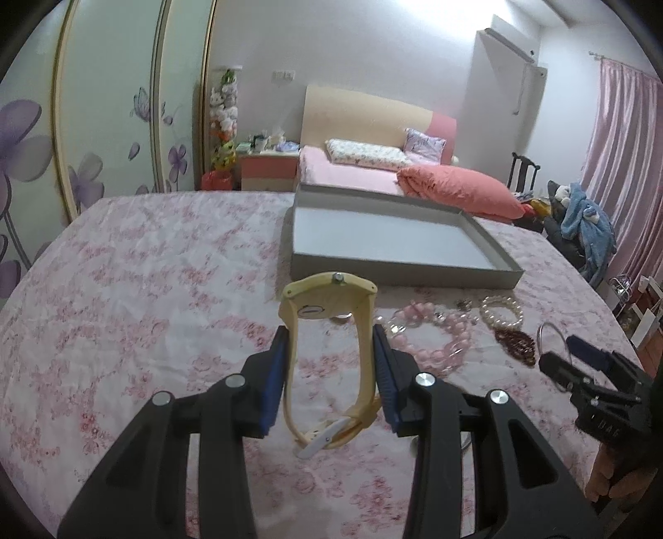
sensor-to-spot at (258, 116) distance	5.9 feet
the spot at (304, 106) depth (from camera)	5.8 feet
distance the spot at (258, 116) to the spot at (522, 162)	8.5 feet
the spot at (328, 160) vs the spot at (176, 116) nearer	the spot at (176, 116)
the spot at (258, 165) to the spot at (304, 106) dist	2.1 feet
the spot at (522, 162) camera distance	6.2 feet
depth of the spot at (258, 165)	5.8 feet
